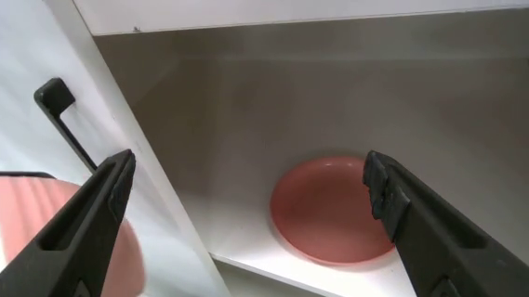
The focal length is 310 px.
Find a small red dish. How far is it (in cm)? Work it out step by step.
Position in the image: (325, 223)
Opposite edges: (308, 162), (344, 263)
Apparent size = √((344 - 308)² + (263 - 162)²) = 107 px
Actual size ≈ 13.7 cm
Depth = focal length × actual size / apparent size = 310 × 13.7 / 107 = 39.7 cm
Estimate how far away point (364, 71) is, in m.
0.53
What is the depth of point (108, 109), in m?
0.20
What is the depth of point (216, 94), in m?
0.61
